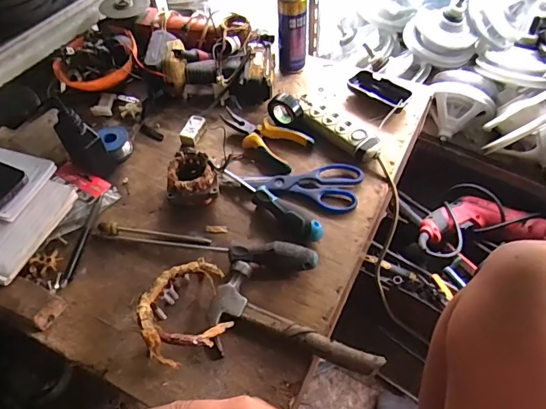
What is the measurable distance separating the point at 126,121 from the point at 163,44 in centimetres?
14.6

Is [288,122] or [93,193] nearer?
[93,193]

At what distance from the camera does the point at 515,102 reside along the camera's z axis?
30.57 inches

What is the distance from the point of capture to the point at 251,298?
0.533 metres

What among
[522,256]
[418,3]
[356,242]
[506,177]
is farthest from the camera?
[418,3]

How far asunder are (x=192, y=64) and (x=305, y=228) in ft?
1.237

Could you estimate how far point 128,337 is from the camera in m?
0.509

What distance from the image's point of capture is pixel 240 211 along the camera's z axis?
0.613 m

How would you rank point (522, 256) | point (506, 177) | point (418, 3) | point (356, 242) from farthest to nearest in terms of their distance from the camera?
1. point (418, 3)
2. point (506, 177)
3. point (356, 242)
4. point (522, 256)

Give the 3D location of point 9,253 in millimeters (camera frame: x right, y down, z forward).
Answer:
(-324, 60, 526)

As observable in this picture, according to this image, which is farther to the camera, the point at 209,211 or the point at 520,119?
the point at 520,119

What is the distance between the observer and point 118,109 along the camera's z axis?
29.31 inches

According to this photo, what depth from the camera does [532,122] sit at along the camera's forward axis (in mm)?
737

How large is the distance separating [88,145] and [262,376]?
39.8 centimetres

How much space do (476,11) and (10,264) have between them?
0.890 m

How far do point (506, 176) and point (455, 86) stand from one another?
0.644 feet

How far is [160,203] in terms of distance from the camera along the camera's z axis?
2.072ft

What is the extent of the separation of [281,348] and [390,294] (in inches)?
15.58

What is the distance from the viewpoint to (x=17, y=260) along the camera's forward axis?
52.4 cm

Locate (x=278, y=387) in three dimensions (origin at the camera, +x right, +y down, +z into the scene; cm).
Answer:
(0.6, 20.3, 47.4)

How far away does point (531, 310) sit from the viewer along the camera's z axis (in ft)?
1.134

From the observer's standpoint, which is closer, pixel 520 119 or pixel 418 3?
pixel 520 119

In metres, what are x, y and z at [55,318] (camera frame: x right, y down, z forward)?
(-0.265, 0.139, 0.524)
